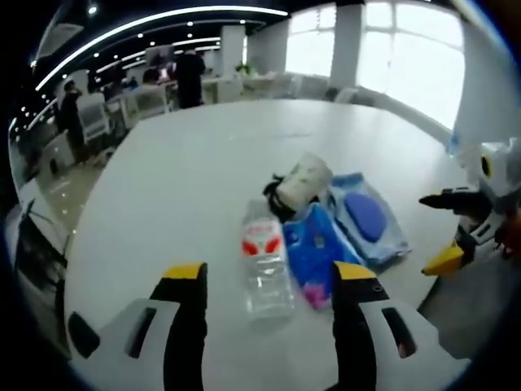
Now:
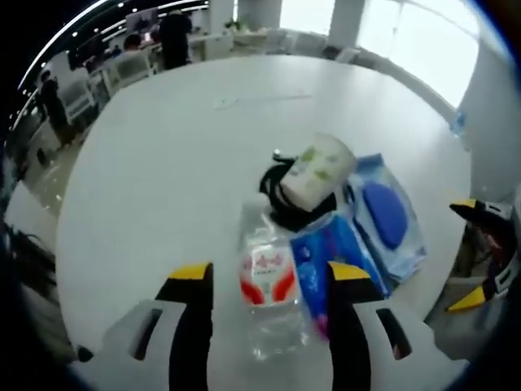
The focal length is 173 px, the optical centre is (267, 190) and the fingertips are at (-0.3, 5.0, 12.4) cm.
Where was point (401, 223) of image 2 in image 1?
[381, 223]
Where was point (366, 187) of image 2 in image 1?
[347, 197]
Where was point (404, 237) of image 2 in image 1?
[383, 233]
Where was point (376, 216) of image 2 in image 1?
[356, 217]
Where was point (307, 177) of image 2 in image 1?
[293, 183]
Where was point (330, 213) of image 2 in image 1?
[310, 205]
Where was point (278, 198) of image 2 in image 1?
[275, 203]
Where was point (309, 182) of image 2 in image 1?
[295, 185]
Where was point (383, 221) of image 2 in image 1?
[362, 221]
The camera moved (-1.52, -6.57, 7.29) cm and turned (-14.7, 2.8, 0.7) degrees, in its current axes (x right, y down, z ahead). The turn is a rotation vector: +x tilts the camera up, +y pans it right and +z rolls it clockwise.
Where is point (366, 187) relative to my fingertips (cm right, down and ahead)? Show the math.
In image 1: (347, 197)
Lens distortion: large, but it has little effect on this depth
With the camera's turn undone = (347, 197) rotated by (14.7, -2.8, -0.7) degrees = (338, 151)
Disparity in y = 151 − 187 = -36 px
Pixels from centre = 151 − 190 = -39 px
Depth = (focal length × move down − pixels from centre × move ahead) / disparity = (173 × (-6.57) − (-39) × 7.29) / (-36) = (-1136.61 − (-284.31)) / (-36) = -852.3 / (-36) = 23.7 cm
Right of the camera ≈ 15.3 cm
Down from the camera ≈ -0.5 cm
From the fingertips = (right, down, depth) − fingertips = (15.3, -0.5, 23.7) − (-0.3, 5.0, 12.4) = (15.6, -5.5, 11.3) cm
Would the fingertips close on that exact spot? no
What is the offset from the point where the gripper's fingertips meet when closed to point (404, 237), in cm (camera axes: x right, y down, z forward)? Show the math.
In image 1: (383, 233)
Lens distortion: too large to triangulate
Depth ≈ 19.9 cm
Right of the camera ≈ 21.1 cm
Down from the camera ≈ 7.2 cm
From the fingertips = (right, down, depth) − fingertips = (21.1, 7.2, 19.9) − (-0.3, 5.0, 12.4) = (21.4, 2.2, 7.5) cm
Would the fingertips close on that exact spot? no
